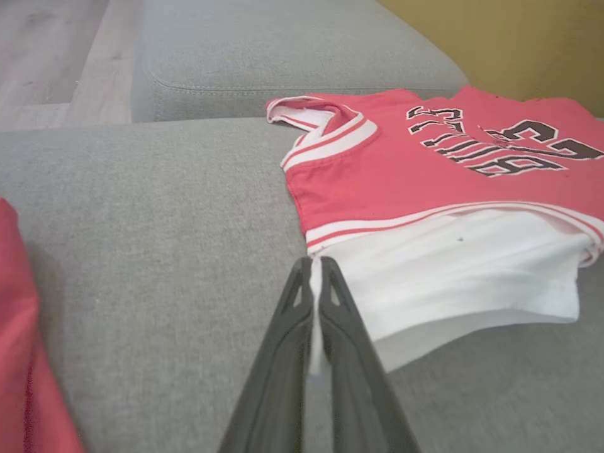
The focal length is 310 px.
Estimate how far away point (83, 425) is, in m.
0.114
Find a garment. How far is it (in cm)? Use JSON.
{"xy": [469, 192], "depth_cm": 19.1}
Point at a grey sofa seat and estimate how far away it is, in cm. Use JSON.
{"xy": [324, 46], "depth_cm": 46.1}
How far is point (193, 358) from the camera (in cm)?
13.5
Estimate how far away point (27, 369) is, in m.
0.112
